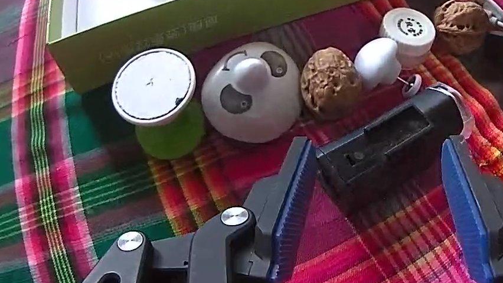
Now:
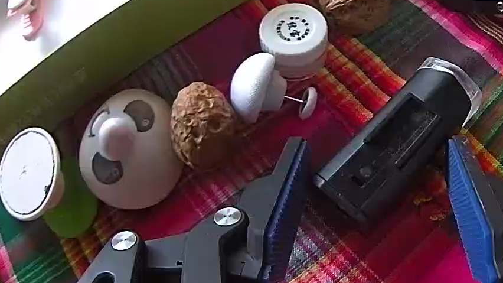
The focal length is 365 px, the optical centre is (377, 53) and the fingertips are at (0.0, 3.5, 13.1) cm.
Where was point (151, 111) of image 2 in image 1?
[284, 62]
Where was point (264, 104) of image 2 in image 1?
[384, 77]
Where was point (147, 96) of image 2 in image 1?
[279, 50]
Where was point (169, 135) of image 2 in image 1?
[299, 84]
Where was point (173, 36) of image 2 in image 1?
[298, 12]
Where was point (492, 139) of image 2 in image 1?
out of view
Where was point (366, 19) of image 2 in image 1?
[463, 47]
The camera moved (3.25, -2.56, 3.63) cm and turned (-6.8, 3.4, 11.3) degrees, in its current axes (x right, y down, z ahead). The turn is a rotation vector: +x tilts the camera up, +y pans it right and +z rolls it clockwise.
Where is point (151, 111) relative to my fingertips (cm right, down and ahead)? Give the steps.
Same point in image 1: (284, 62)
Lens distortion: too large to triangulate
Depth ≈ 11.1 cm
Right of the camera ≈ -8.1 cm
Down from the camera ≈ 2.1 cm
Offset = (right, down, depth) − fingertips = (-8.1, 2.1, 11.1) − (0.0, 3.5, 13.1) = (-8.1, -1.4, -2.0) cm
Would the fingertips close on that exact spot? no
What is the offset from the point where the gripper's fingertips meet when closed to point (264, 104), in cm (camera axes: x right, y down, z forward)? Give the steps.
Same point in image 1: (384, 77)
Lens distortion: small
Without the rotation = (384, 77) rotated by (6.8, -3.4, -11.3) degrees = (363, 34)
Shift in x = 363 − 264 = 99 px
Pixels from centre = 363 − 377 = -14 px
Depth = (focal length × move right − pixels from centre × move ahead) ÷ shift = (365 × 3.25 − (-14) × 3.63) ÷ 99 = (1186.25 − (-50.82)) ÷ 99 = 1237.07 ÷ 99 = 12.5 cm
Right of the camera = (x − centre x) × depth ÷ focal length = (264 − 377) × 12.5 ÷ 365 = -3.9 cm
Down from the camera = (y − centre y) × depth ÷ focal length = (104 − 53) × 12.5 ÷ 365 = 1.7 cm
Offset = (right, down, depth) − fingertips = (-3.9, 1.7, 12.5) − (0.0, 3.5, 13.1) = (-3.9, -1.8, -0.6) cm
Would the fingertips close on that exact spot? maybe
